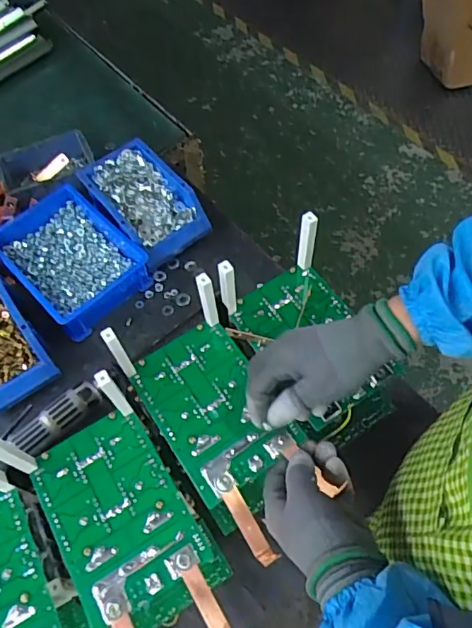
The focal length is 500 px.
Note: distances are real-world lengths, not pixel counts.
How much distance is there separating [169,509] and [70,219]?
18.48 inches

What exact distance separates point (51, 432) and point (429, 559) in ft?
1.38

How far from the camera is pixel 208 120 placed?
1.86m

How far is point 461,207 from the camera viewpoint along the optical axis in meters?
1.63

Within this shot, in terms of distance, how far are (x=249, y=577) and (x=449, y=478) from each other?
0.837 feet

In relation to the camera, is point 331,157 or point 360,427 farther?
point 331,157

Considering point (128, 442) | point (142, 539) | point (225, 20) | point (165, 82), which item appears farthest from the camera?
point (225, 20)

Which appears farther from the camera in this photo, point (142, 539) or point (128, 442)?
point (128, 442)

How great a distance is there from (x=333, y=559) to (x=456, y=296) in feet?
0.70

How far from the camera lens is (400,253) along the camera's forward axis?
1559 millimetres

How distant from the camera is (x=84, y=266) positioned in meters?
0.73

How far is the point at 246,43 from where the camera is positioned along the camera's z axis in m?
2.00

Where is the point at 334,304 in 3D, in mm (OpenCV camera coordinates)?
(106, -10, 543)

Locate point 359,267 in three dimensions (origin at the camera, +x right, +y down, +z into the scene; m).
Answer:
(0.380, -0.143, 1.555)

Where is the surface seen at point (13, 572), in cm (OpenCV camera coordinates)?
(-19.1, 22.2, 43.2)

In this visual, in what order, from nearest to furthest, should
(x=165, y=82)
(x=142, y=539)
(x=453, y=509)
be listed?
(x=453, y=509)
(x=142, y=539)
(x=165, y=82)

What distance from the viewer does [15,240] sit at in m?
0.72

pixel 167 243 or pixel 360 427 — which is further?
pixel 167 243

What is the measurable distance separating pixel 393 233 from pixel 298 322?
1.18 m

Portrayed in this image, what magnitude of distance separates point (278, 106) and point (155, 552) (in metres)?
1.77

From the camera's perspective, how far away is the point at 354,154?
1759mm

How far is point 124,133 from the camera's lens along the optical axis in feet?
2.75

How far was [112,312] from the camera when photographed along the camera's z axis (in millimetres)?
693
